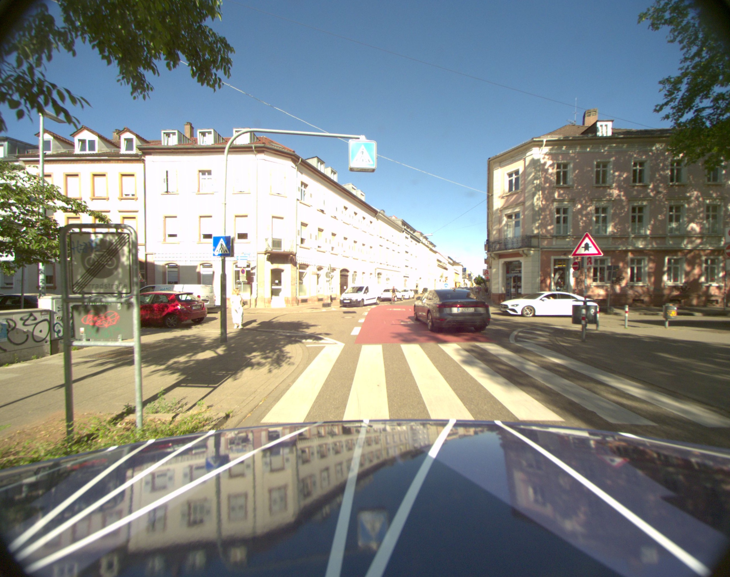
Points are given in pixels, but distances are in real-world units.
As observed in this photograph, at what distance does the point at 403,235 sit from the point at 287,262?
30.6 metres

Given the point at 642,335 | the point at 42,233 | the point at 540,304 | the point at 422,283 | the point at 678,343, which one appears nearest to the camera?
the point at 42,233

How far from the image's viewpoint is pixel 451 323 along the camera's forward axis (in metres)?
7.61

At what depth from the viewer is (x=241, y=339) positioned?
855 centimetres

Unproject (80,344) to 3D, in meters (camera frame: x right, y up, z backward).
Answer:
(-6.94, -1.28, -6.22)

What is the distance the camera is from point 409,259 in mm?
50722

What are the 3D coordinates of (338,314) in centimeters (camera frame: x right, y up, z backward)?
(-178, -144, -1604)

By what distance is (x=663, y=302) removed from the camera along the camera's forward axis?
18391 millimetres

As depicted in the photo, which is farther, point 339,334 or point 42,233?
point 339,334

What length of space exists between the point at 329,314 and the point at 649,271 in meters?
23.0

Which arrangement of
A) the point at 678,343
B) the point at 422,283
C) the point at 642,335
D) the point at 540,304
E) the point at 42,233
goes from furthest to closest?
the point at 422,283
the point at 540,304
the point at 642,335
the point at 678,343
the point at 42,233

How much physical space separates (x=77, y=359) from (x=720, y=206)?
1374 inches

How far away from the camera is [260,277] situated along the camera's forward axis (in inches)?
766

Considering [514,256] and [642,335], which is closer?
[642,335]

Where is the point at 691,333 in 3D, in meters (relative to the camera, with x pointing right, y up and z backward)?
(12.76, -1.64, -10.05)

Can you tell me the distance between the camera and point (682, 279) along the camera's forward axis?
18413 mm

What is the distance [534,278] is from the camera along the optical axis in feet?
61.5

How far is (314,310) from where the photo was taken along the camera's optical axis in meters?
19.2

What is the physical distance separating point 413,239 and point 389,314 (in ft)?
131

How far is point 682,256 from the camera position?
60.3 ft

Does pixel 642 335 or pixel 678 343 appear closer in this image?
pixel 678 343

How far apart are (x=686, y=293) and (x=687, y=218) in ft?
17.6

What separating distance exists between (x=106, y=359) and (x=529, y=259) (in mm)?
22593
